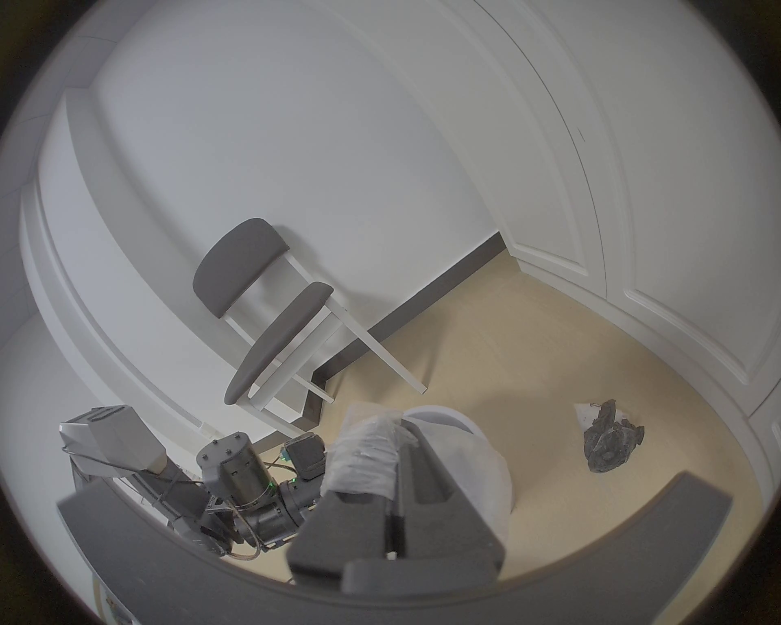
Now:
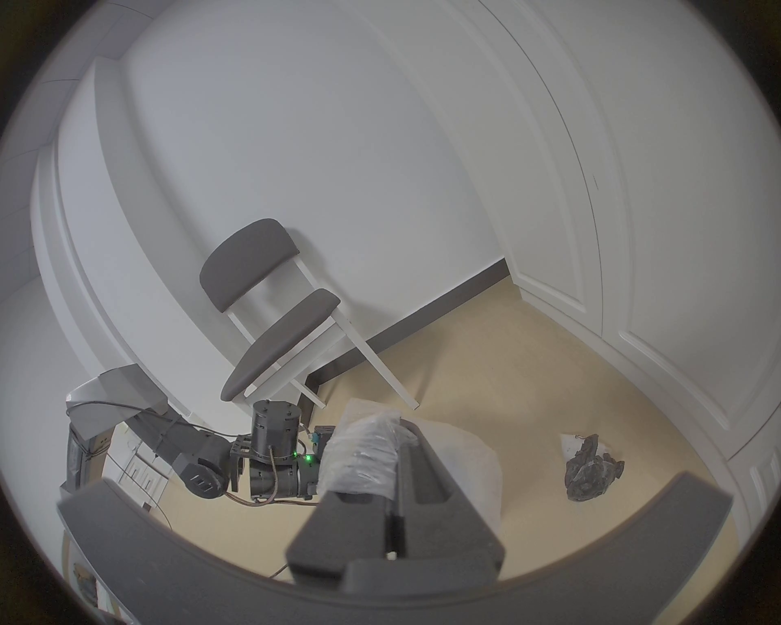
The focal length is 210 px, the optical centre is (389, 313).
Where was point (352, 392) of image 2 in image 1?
[359, 383]
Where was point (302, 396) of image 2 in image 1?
[309, 393]
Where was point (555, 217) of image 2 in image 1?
[546, 179]
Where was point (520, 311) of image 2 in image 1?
[520, 284]
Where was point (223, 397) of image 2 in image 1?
[227, 400]
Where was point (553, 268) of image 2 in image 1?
[549, 234]
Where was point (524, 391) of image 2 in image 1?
[533, 364]
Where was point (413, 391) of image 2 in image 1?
[420, 376]
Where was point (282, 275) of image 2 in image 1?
[275, 273]
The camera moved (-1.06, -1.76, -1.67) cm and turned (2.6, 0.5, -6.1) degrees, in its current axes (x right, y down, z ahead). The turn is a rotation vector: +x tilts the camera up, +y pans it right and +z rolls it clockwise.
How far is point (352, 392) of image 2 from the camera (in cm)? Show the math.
In image 1: (359, 383)
Lens distortion: small
Without the rotation = (359, 383) rotated by (-2.6, -0.5, 6.1) degrees = (349, 390)
Shift in x = 349 - 352 = -3 px, too small to triangulate
Depth ~ 90.4 cm
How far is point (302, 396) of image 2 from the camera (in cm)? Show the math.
In image 1: (309, 393)
Lens distortion: too large to triangulate
Depth ~ 94.0 cm
